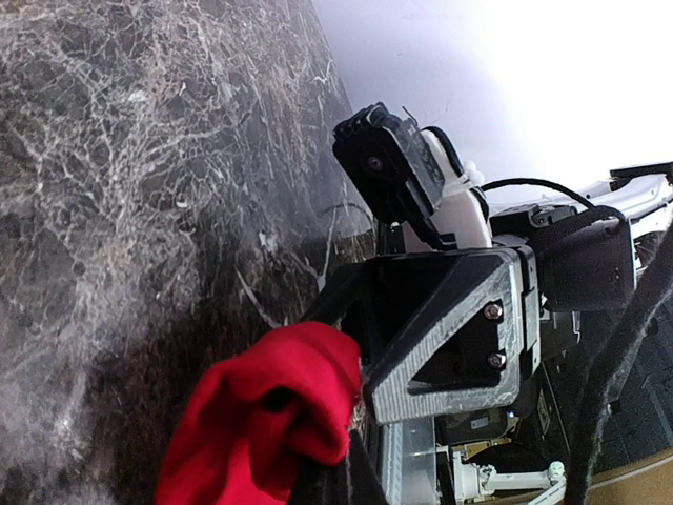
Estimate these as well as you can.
### How far does the camera sit from pixel <291, 64>?
(A) 28.3 centimeters
(B) 16.6 centimeters
(A)

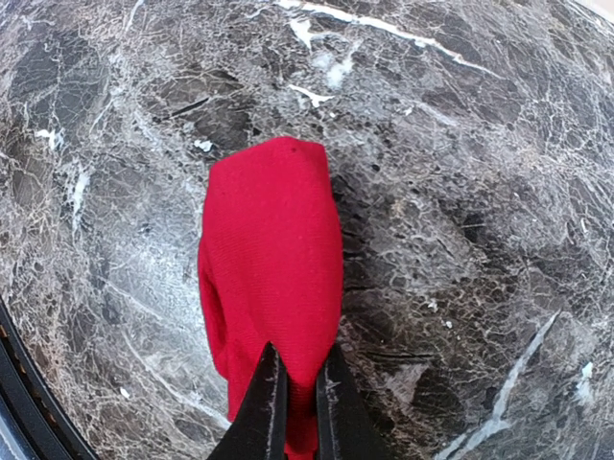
### How far does the camera sit from pixel <442, 364>?
(A) 9.6 centimeters
(B) 17.5 centimeters
(C) 31.9 centimeters
(A)

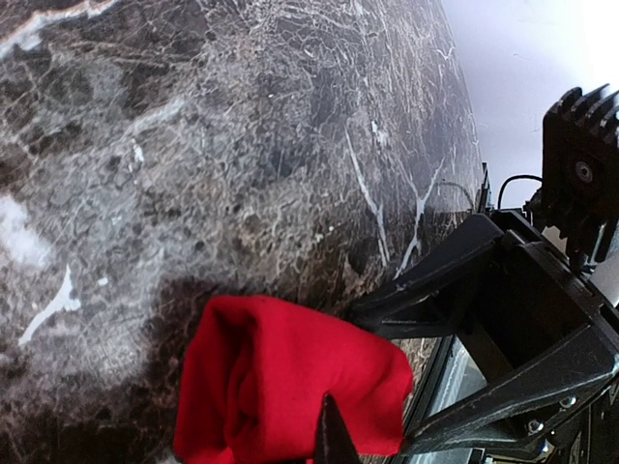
### How far does the camera sit from pixel <143, 76>?
(A) 6.6 centimeters
(B) 26.6 centimeters
(C) 10.5 centimeters
(D) 16.7 centimeters
(A)

